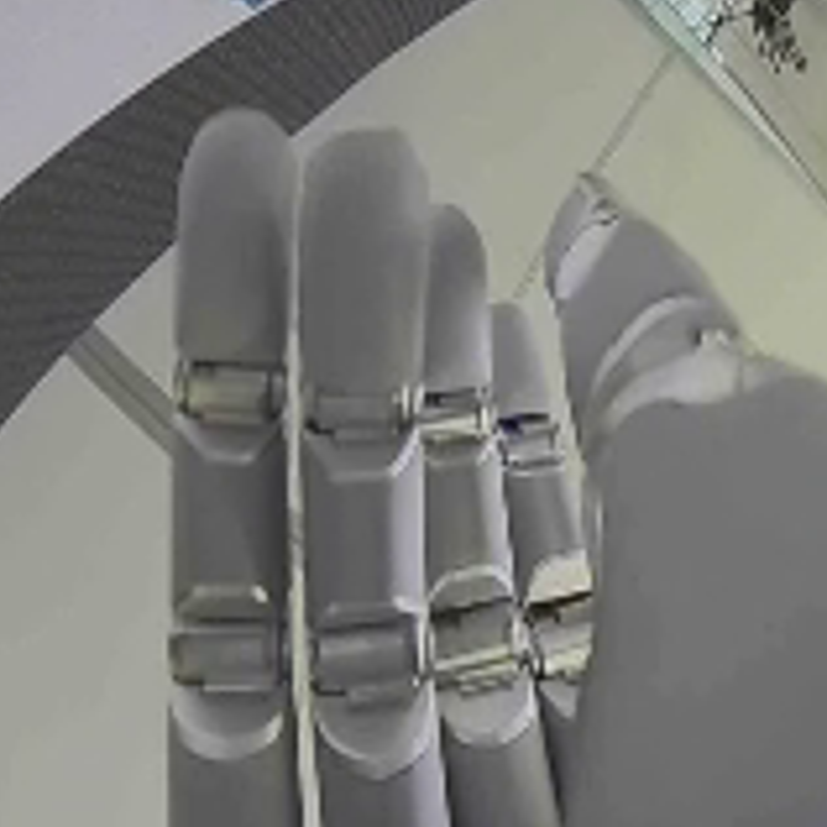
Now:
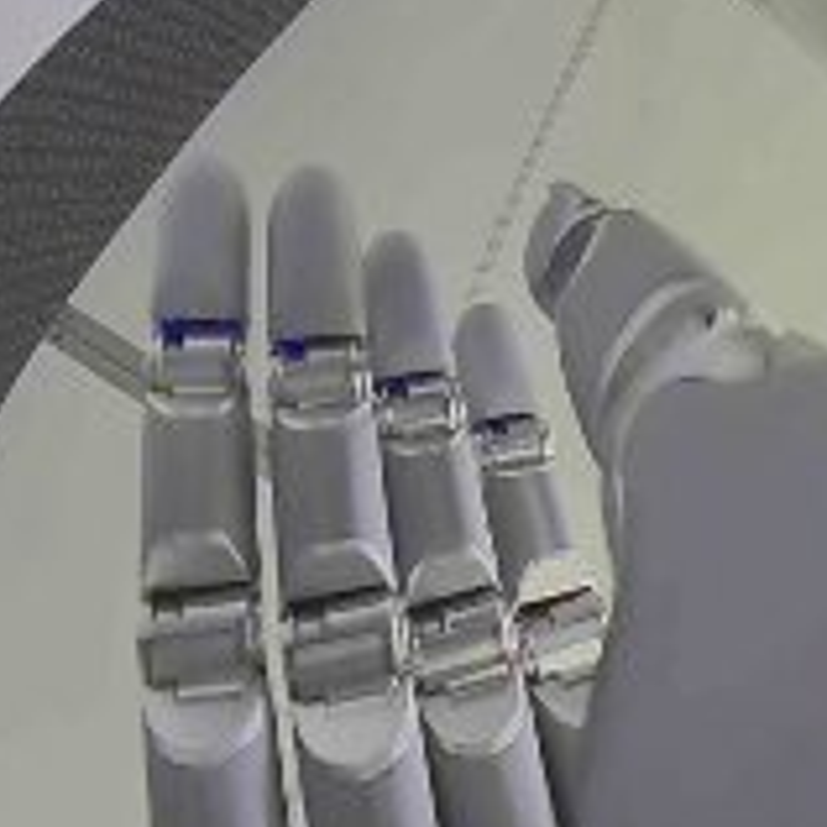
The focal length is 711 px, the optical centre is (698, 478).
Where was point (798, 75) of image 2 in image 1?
[800, 229]
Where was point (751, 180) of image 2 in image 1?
[744, 324]
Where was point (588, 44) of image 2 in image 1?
[602, 169]
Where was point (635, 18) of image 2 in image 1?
[650, 151]
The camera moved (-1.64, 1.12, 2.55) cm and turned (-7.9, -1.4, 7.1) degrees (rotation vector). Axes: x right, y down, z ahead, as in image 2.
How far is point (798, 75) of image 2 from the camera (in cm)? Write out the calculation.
Same point in image 1: (800, 229)
Lens distortion: too large to triangulate
Depth ≈ 116.8 cm
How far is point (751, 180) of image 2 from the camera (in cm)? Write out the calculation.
Same point in image 1: (744, 324)
Lens distortion: too large to triangulate
Depth ≈ 117.4 cm
